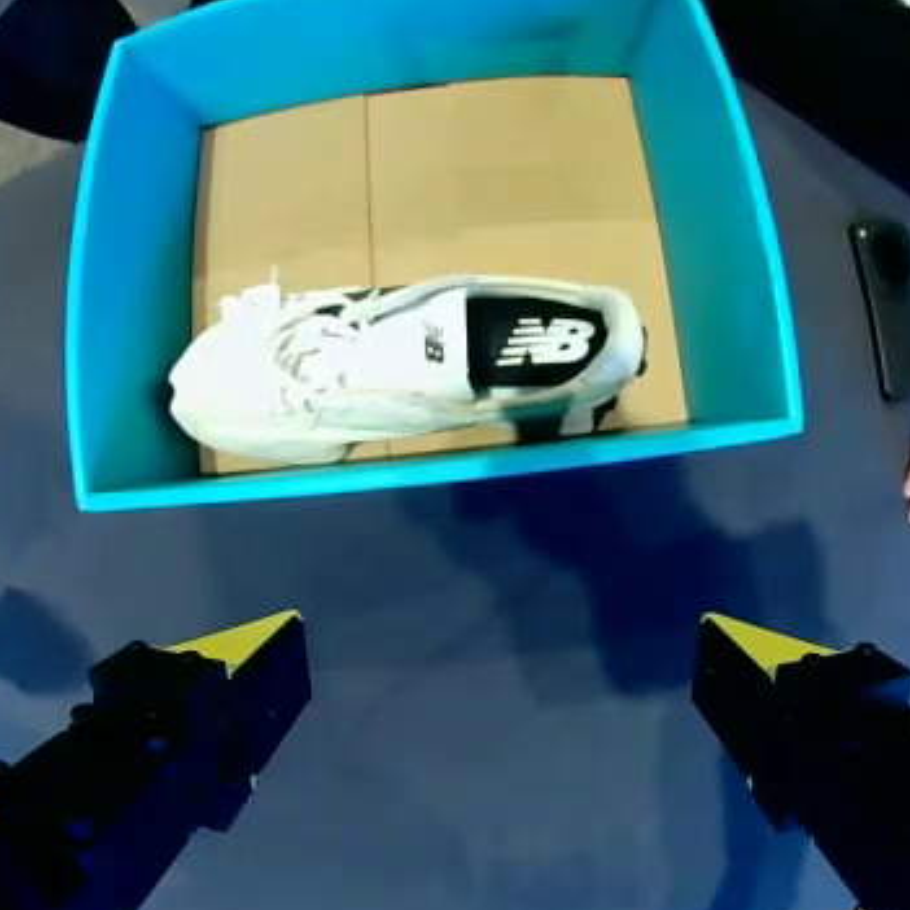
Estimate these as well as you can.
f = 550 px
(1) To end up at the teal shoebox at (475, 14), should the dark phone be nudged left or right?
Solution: Left.
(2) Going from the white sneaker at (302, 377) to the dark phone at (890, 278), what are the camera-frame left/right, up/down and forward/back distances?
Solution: Right 44.8 centimeters, up 10.4 centimeters, forward 10.5 centimeters.
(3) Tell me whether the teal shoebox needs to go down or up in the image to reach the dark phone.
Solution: Down.
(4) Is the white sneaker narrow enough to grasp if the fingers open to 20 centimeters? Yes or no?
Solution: Yes.
